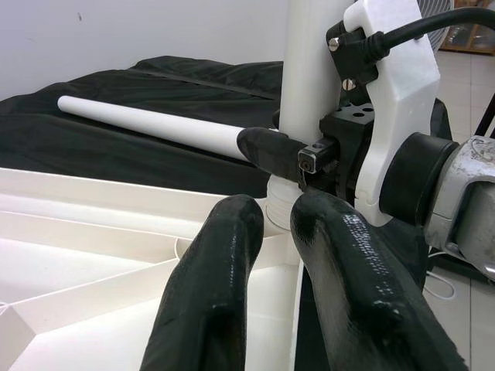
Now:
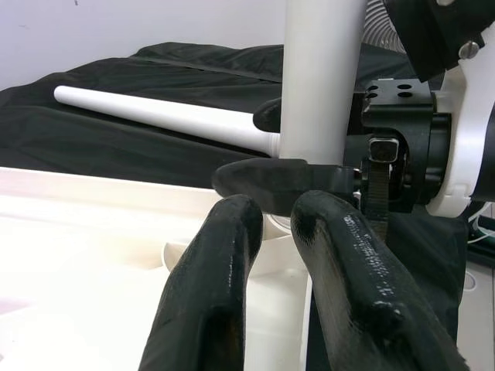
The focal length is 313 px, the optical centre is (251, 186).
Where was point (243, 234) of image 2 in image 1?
on the gripper
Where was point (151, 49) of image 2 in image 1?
[149, 62]
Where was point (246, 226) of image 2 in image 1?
on the gripper
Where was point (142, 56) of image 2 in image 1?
[141, 69]
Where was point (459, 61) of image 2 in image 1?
moved
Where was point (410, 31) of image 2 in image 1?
moved
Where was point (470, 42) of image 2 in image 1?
moved
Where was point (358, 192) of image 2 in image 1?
hidden
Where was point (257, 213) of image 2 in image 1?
on the gripper
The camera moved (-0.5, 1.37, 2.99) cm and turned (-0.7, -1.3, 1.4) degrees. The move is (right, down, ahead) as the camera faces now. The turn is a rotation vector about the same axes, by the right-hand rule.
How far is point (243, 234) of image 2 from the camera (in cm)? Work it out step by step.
Same point in image 1: it moves with the camera, so can't triangulate
Estimated depth: about 7.3 cm
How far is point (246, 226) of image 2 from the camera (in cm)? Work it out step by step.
Same point in image 1: it moves with the camera, so can't triangulate
Estimated depth: about 7.9 cm
